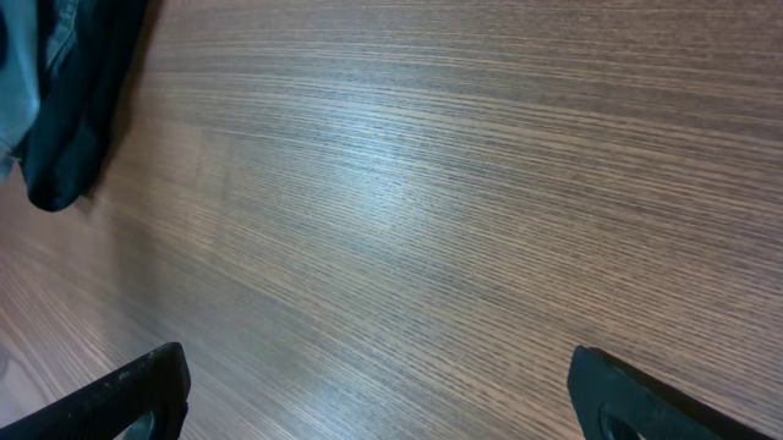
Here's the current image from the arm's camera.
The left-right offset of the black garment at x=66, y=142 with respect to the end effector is 12 in left.
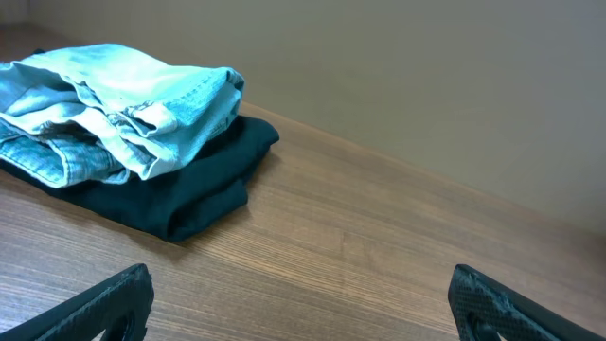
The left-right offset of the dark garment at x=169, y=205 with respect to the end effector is 5 in left.
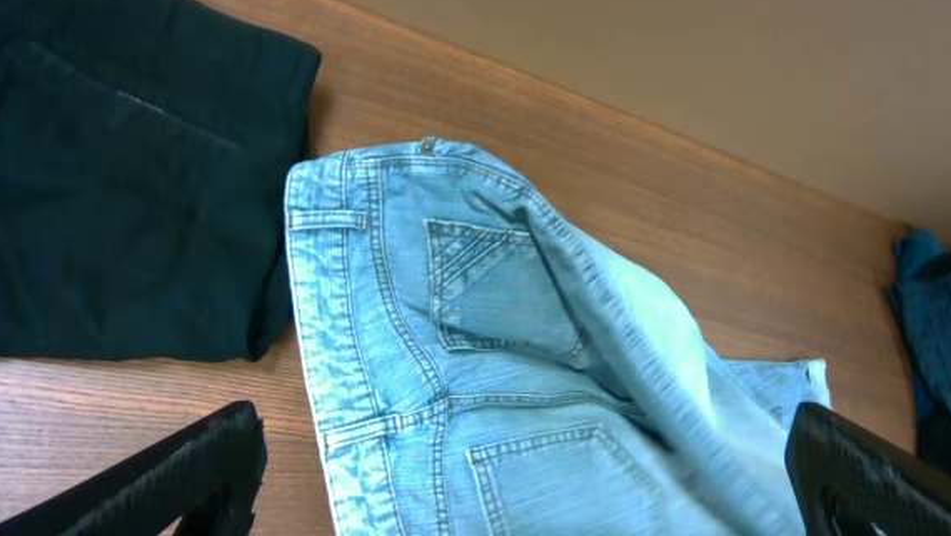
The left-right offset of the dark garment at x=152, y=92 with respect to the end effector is 10 in left.
